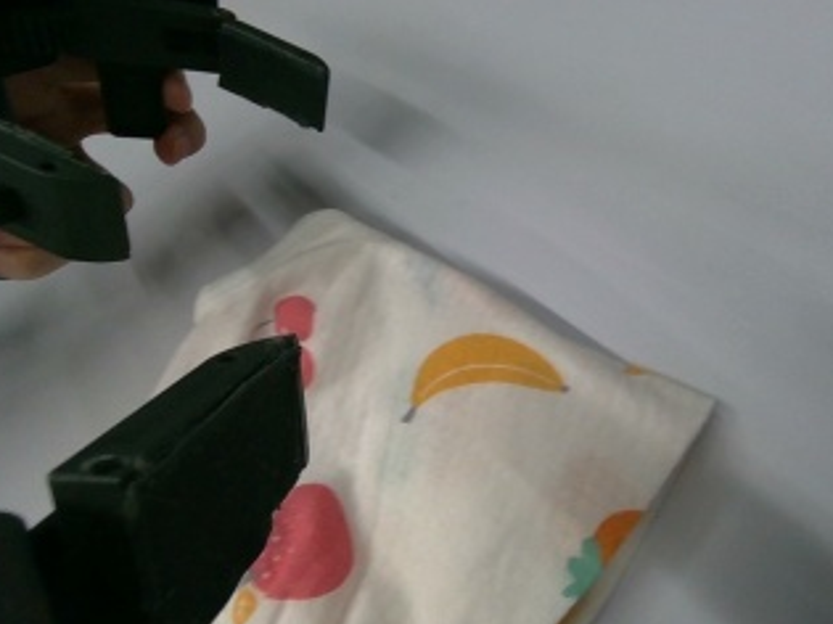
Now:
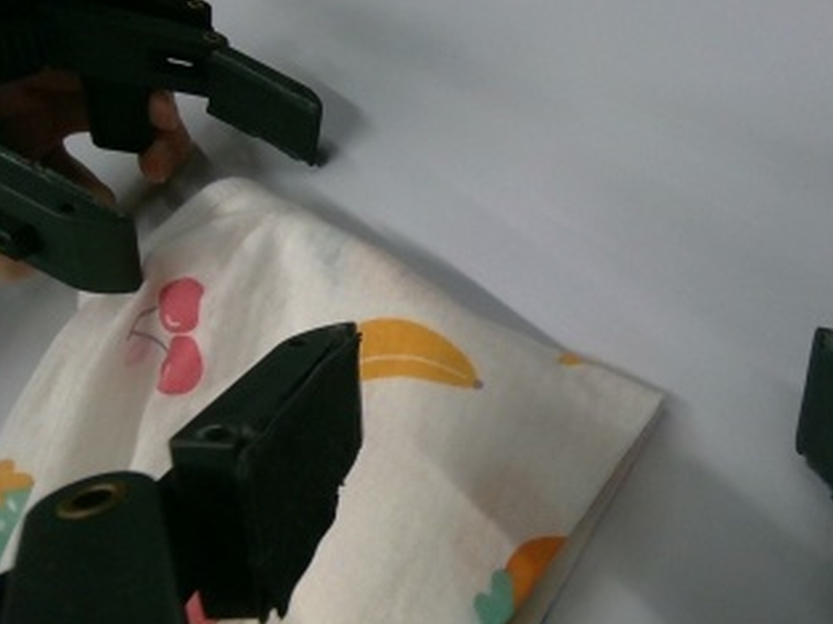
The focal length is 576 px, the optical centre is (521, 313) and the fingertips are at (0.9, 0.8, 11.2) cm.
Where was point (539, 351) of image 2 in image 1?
[609, 364]
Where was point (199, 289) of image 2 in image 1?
[311, 305]
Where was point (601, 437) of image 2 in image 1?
[668, 433]
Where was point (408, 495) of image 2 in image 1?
[505, 479]
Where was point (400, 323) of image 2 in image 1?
[494, 338]
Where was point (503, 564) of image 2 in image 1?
[592, 533]
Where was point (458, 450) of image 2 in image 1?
[549, 442]
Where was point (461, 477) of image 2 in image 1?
[553, 464]
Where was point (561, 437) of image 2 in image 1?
[634, 434]
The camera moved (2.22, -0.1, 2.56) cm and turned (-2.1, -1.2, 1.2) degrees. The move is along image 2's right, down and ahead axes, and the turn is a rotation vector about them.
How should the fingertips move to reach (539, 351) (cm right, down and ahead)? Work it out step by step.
Match in image 1: (609, 364)
Lens distortion: small
Corrected for the turn = (609, 364) rotated by (2.1, 1.2, -1.2) degrees = (622, 341)
Disparity in x = 622 - 539 = 83 px
Pixels from centre = 622 - 521 = 101 px
Depth = (focal length · move right - pixels from centre · move ahead) / disparity = (576 · 2.22 - 101 · 2.56) / 83 = (1278.72 - 258.56) / 83 = 1020.16 / 83 = 12.3 cm
Right of the camera = (x - centre x) · depth / focal length = (539 - 521) · 12.3 / 576 = 0.4 cm
Down from the camera = (y - centre y) · depth / focal length = (351 - 313) · 12.3 / 576 = 0.8 cm
Offset = (right, down, depth) - fingertips = (0.4, 0.8, 12.3) - (0.9, 0.8, 11.2) = (-0.5, 0.0, 1.1) cm
Between the fingers? maybe
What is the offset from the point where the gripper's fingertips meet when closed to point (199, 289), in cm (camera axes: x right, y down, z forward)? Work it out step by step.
Match in image 1: (311, 305)
Lens distortion: small
Corrected for the turn = (311, 305) rotated by (2.1, 1.2, -1.2) degrees = (324, 288)
Disparity in x = 324 - 199 = 125 px
Pixels from centre = 324 - 521 = -197 px
Depth = (focal length · move right - pixels from centre · move ahead) / disparity = (576 · 2.22 - (-197) · 2.56) / 125 = (1278.72 - (-504.32)) / 125 = 1783.04 / 125 = 14.3 cm
Right of the camera = (x - centre x) · depth / focal length = (199 - 521) · 14.3 / 576 = -8.0 cm
Down from the camera = (y - centre y) · depth / focal length = (289 - 313) · 14.3 / 576 = -0.6 cm
Offset = (right, down, depth) - fingertips = (-8.0, -0.6, 14.3) - (0.9, 0.8, 11.2) = (-8.9, -1.4, 3.1) cm
Between the fingers? no
